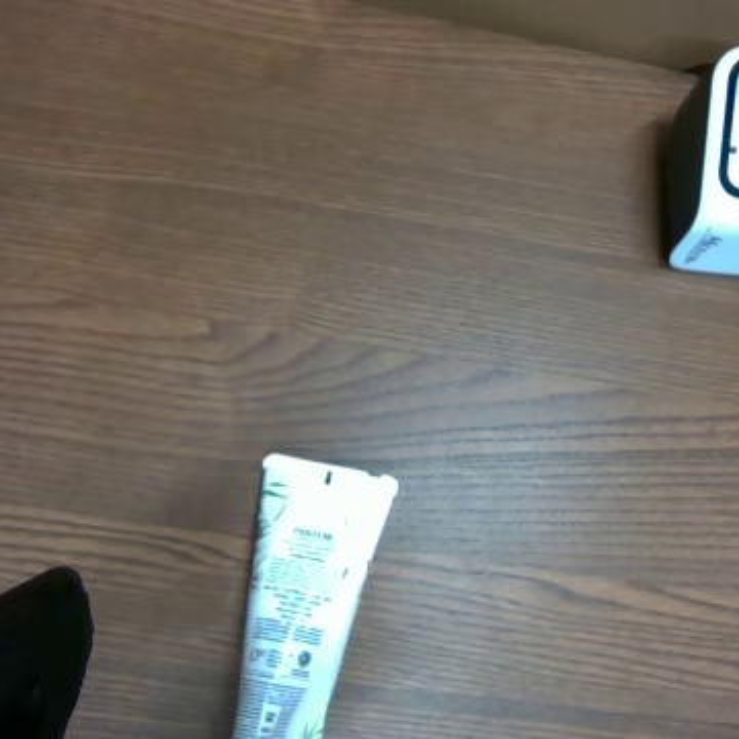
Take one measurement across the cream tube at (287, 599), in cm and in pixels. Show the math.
Physical size ~ 5.7 cm
Edge pixels: (249, 595), (357, 607)
Size in pixels = sqrt((357 - 249)**2 + (607 - 595)**2) = 109 px
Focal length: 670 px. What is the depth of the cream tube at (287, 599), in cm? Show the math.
Depth = focal length * physical size / size in pixels = 670 * 5.7 / 109 = 35.0 cm
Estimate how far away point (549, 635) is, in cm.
38.6
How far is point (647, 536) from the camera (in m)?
0.41
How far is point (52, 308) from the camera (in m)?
0.39
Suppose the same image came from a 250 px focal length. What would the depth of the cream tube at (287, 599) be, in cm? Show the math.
Depth = focal length * physical size / size in pixels = 250 * 5.7 / 109 = 13.1 cm
